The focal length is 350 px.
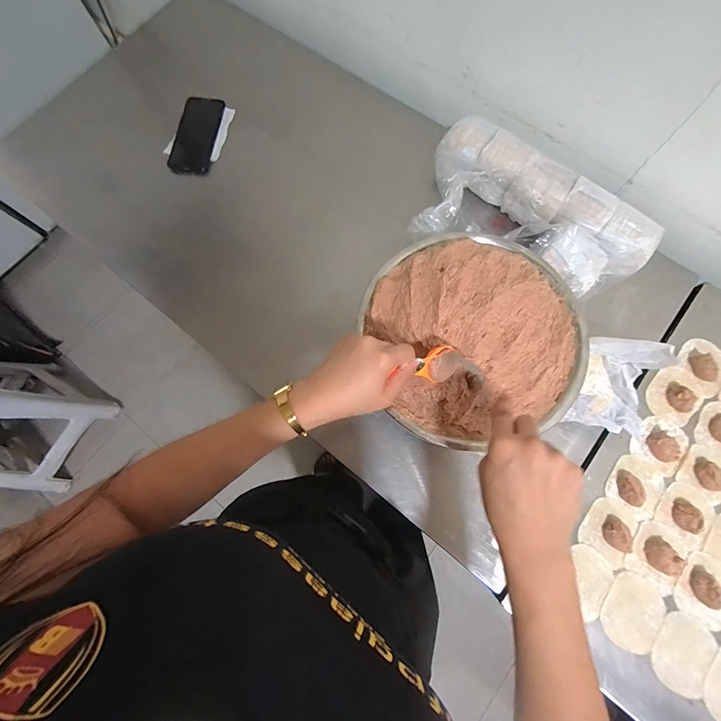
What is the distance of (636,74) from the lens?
19.00 inches

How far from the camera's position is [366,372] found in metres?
0.33

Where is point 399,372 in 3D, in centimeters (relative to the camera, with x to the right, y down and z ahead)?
(4.0, 1.2, 35.6)

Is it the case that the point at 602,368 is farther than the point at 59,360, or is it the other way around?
the point at 59,360

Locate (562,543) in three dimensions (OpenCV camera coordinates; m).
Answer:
(0.148, 0.134, 0.258)

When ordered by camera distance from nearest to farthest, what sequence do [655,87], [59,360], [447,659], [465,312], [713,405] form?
1. [465,312]
2. [655,87]
3. [713,405]
4. [447,659]
5. [59,360]

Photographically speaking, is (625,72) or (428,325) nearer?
(428,325)

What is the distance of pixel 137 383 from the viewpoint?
1438 mm

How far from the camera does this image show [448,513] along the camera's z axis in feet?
1.79

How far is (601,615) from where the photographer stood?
46.6 cm

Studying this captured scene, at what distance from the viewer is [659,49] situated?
1.489 ft

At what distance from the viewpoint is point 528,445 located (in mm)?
275

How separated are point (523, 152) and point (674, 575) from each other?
2.101 ft

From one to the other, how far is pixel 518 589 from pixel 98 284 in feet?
5.62

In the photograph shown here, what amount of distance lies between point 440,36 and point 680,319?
24.23 inches

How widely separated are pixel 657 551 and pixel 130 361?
1.68 m

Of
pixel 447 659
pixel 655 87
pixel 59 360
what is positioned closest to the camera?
pixel 655 87

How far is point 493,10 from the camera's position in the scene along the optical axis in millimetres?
543

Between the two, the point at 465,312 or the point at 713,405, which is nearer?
the point at 465,312

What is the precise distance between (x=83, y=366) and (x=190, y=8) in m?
1.32

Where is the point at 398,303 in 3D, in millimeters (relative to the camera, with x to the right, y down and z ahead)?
(50, -74, 457)

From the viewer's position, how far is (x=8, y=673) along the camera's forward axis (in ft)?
0.45

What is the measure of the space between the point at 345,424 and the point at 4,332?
56.87 inches
